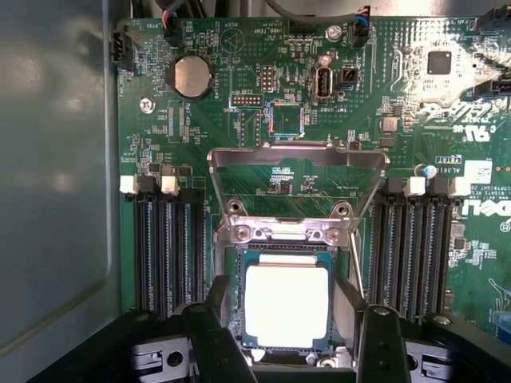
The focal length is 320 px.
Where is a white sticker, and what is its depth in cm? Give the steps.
Pixel: (477, 171)
Opposite edges: (464, 172), (491, 172)
Apparent size = 491 − 464 = 27 px
Actual size ≈ 1.3 cm
Distance from the camera = focal length × actual size / apparent size = 320 × 1.3 / 27 = 15.4 cm
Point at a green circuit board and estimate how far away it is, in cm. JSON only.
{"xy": [412, 95], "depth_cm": 15.4}
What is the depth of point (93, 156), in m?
0.149
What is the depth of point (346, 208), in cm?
16.1
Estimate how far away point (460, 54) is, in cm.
15.1
